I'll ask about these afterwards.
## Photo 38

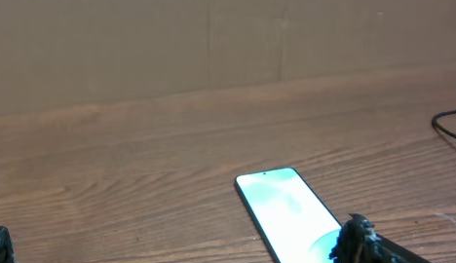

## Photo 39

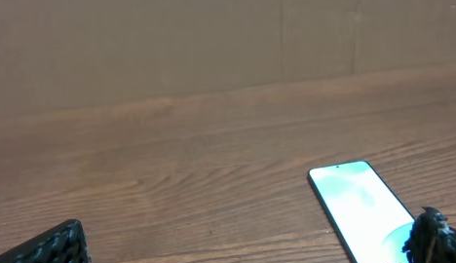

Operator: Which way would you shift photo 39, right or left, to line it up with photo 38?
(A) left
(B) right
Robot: A
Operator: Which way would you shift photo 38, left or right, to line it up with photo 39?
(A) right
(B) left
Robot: A
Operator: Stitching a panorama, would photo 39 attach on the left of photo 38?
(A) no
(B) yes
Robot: B
